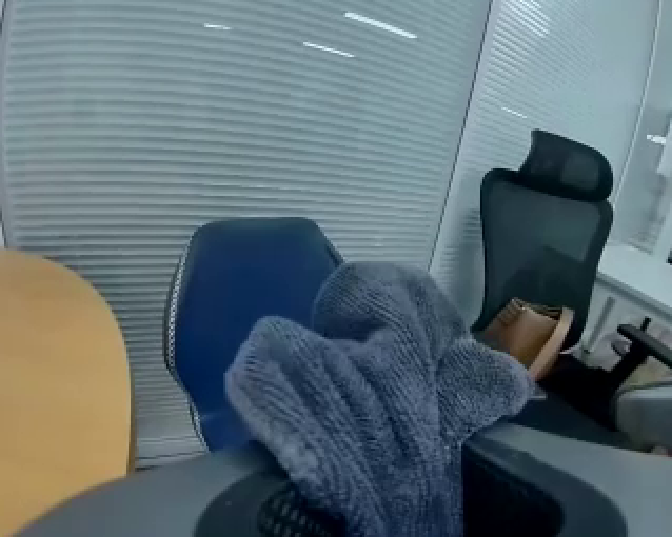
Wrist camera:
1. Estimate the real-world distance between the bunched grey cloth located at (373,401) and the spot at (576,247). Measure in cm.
101.4 cm
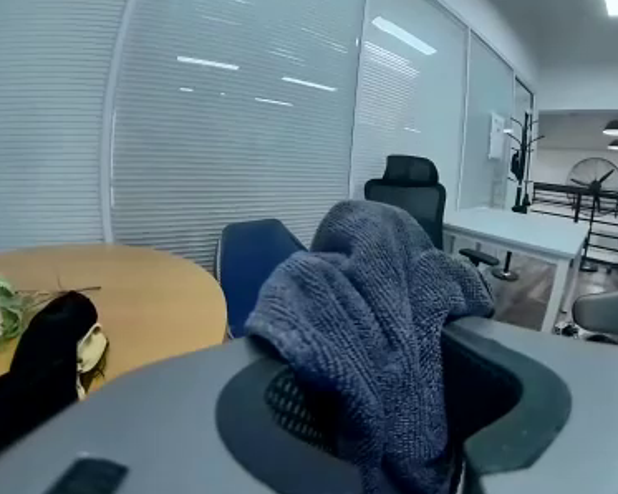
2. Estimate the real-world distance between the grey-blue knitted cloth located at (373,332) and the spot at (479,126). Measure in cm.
231.0 cm
